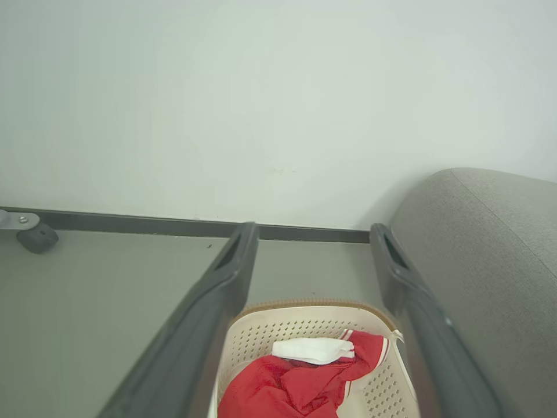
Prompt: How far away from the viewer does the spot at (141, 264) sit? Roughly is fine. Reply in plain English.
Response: The distance from the camera to the spot at (141, 264) is 60 cm.

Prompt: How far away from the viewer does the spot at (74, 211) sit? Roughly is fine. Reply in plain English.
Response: The distance from the camera to the spot at (74, 211) is 61 cm.

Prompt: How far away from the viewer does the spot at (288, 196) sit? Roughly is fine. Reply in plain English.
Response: The distance from the camera to the spot at (288, 196) is 67 cm.

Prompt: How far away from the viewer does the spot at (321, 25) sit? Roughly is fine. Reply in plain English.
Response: The distance from the camera to the spot at (321, 25) is 45 cm.

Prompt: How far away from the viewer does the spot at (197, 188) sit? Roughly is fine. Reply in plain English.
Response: The distance from the camera to the spot at (197, 188) is 62 cm.

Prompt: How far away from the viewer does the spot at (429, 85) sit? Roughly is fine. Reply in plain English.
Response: The distance from the camera to the spot at (429, 85) is 53 cm.

